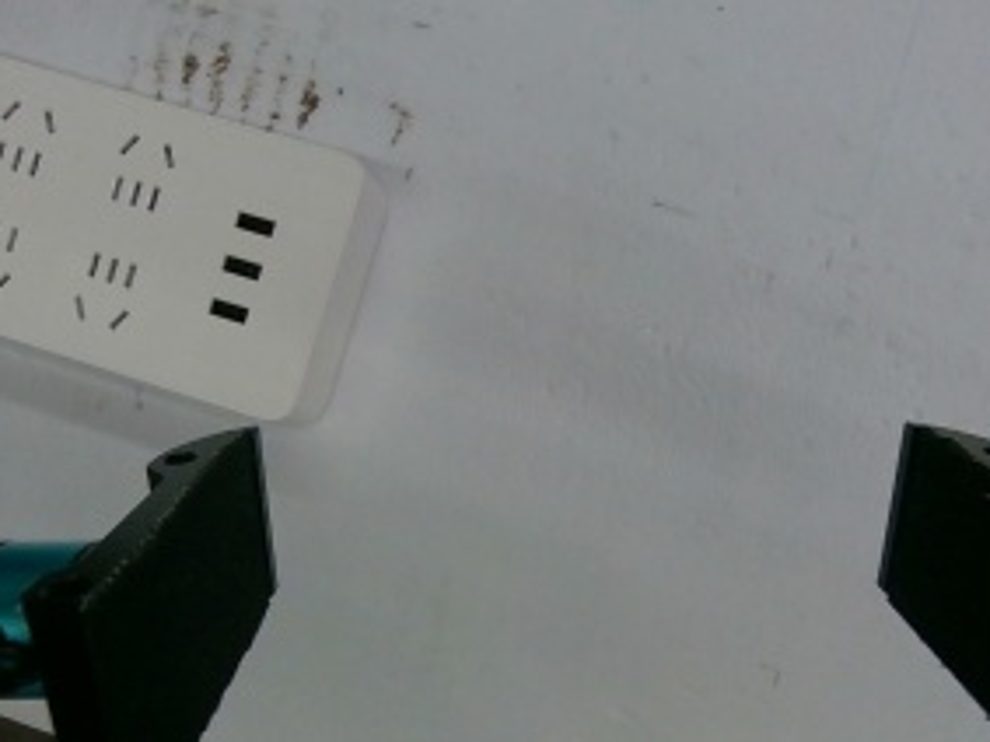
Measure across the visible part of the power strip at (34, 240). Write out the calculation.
Physical size ≈ 8.4 cm
Opposite edges: (6, 339), (79, 83)
Size in pixels = √((79 − 6)² + (339 − 83)²) = 266 px
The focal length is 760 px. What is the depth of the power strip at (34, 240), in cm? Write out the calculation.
Distance = focal length × physical size / size in pixels = 760 × 8.4 / 266 = 24.0 cm
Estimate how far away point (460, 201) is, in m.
0.257
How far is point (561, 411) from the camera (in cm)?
25.3
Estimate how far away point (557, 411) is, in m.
0.253
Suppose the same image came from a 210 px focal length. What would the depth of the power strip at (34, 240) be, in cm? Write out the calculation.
Distance = focal length × physical size / size in pixels = 210 × 8.4 / 266 = 6.6 cm
